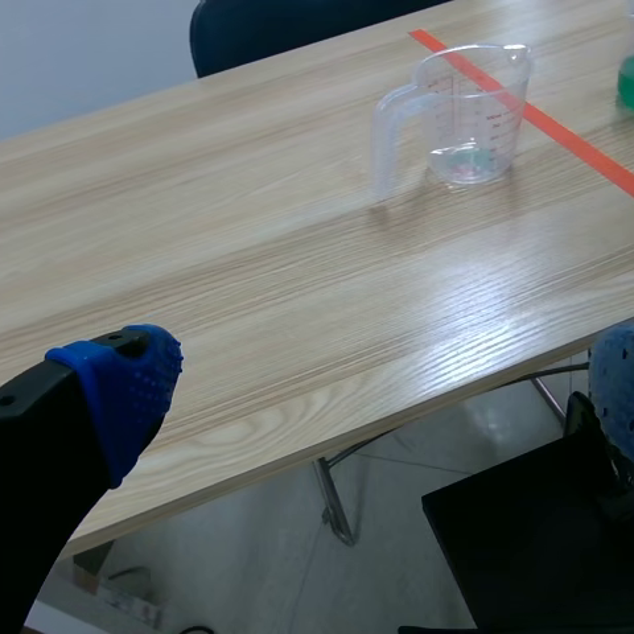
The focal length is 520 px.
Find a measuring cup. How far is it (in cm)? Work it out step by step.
Location: (468, 144)
Edges: (439, 53), (462, 183)
Span in the image = √((462 − 439)² + (183 − 53)²) = 132 px
True span ≈ 10.9 cm
Distance from the camera = focal length × true span ÷ span in the image = 520 × 10.9 ÷ 132 = 42.9 cm
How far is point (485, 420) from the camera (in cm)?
110.4
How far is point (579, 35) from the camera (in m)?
0.606
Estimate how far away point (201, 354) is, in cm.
36.5
